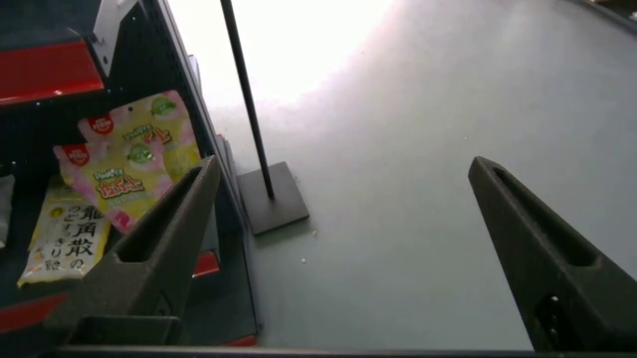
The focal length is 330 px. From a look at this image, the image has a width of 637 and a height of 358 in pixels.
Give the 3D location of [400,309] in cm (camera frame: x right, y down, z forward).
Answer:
(26.1, 41.6, 106.7)

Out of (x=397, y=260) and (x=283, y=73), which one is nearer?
(x=397, y=260)

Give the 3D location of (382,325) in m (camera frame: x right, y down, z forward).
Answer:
(0.198, 0.454, 1.037)

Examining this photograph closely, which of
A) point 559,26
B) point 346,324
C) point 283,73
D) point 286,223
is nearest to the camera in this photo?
point 346,324

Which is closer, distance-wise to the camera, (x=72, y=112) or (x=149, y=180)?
(x=149, y=180)

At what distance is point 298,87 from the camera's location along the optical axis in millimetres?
1753

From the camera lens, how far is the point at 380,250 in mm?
1190

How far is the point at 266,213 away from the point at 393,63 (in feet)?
3.939

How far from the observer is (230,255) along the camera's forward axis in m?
1.023

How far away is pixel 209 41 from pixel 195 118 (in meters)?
1.470

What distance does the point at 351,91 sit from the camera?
1.736m

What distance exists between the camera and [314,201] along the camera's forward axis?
132.2 cm

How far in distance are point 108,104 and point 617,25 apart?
2815 millimetres

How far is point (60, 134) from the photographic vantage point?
664 mm

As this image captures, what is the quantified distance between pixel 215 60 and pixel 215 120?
1.588 ft

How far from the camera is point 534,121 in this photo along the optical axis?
5.250ft

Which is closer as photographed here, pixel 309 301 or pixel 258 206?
pixel 309 301

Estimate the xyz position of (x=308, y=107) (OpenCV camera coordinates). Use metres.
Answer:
(-0.057, -0.366, 1.657)

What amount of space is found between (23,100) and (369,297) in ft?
3.321

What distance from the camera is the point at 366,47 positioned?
197.1cm

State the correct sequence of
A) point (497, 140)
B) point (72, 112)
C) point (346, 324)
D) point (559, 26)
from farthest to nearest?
point (559, 26), point (497, 140), point (346, 324), point (72, 112)

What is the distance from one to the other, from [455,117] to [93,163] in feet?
5.026

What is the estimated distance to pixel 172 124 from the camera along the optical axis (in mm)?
615
